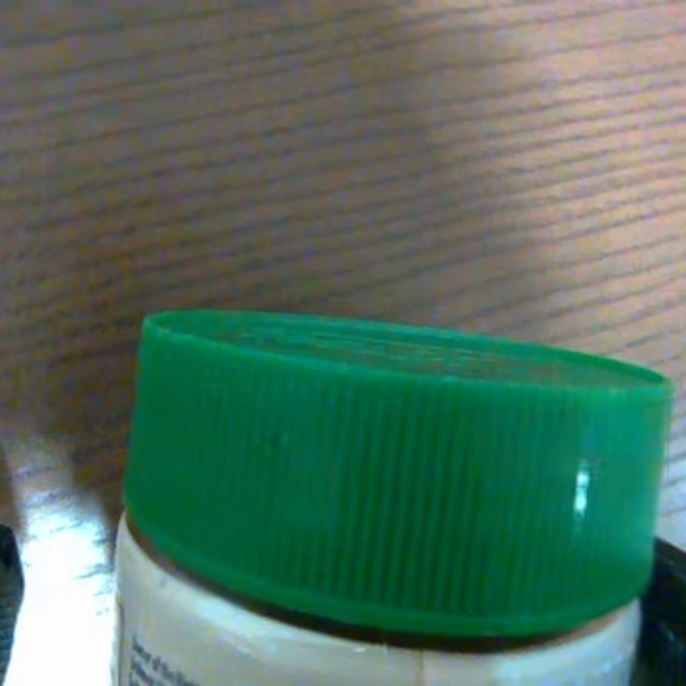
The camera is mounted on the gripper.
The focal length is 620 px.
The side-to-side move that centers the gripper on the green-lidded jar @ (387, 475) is 0.9 cm to the right.
